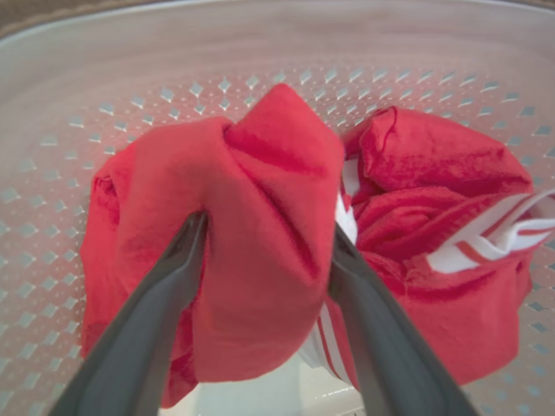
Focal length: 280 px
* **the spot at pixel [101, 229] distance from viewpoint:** 13.8 cm
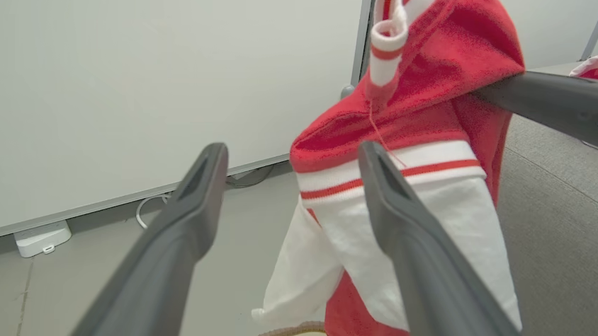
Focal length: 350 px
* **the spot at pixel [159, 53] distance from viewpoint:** 59.7 cm
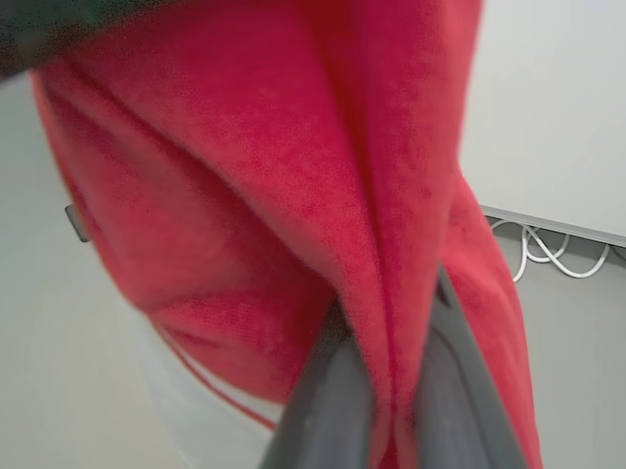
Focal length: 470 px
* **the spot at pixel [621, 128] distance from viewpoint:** 52.1 cm
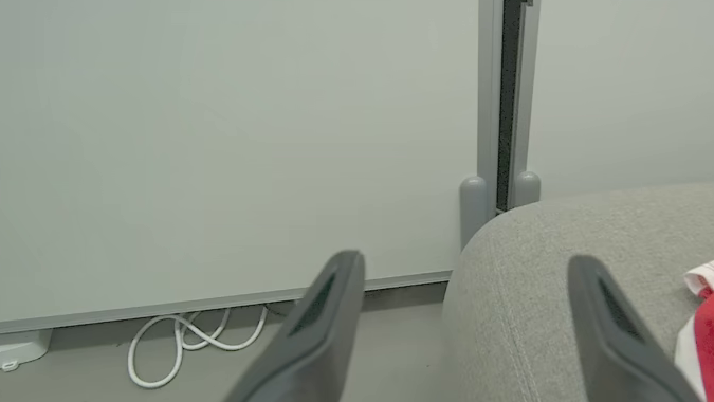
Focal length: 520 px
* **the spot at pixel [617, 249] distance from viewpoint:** 33.8 cm
